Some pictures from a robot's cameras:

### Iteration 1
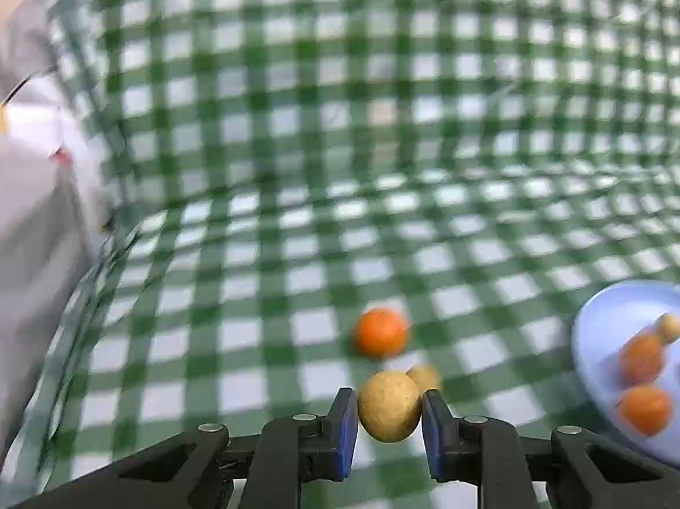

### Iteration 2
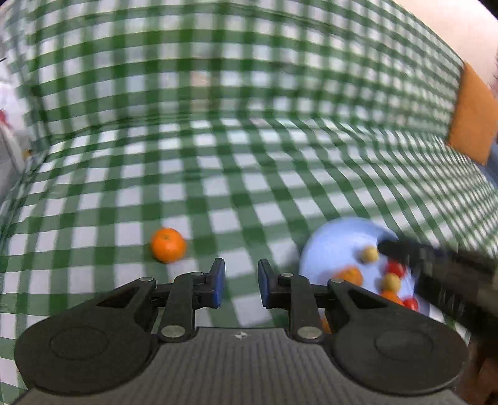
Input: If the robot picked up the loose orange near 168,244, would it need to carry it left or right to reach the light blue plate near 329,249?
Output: right
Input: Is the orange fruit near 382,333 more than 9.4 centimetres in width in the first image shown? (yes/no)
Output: no
